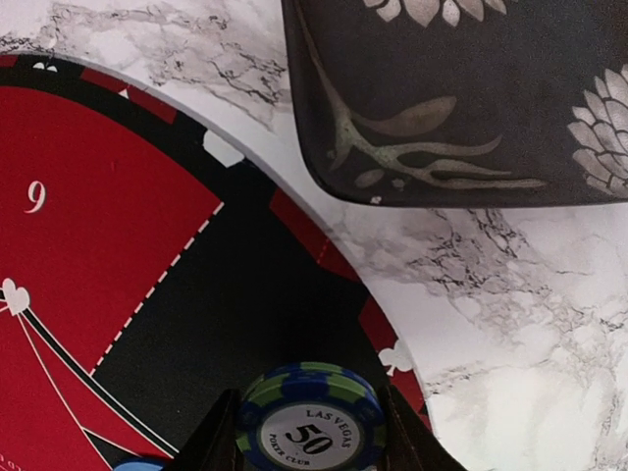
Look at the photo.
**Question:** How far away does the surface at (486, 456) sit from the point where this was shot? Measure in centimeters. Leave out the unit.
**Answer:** 13.1

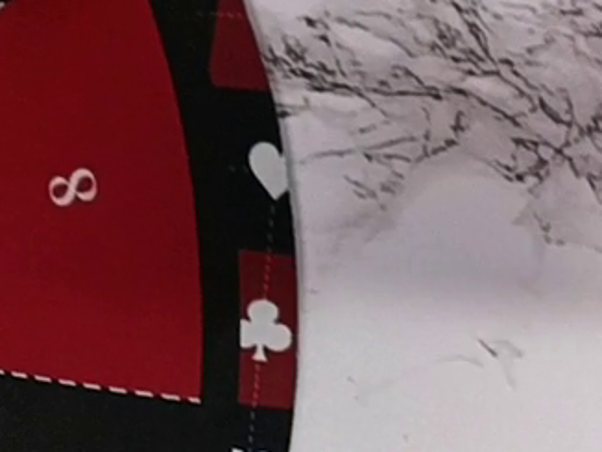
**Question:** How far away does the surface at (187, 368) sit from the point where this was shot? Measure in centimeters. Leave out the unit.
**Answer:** 16.8

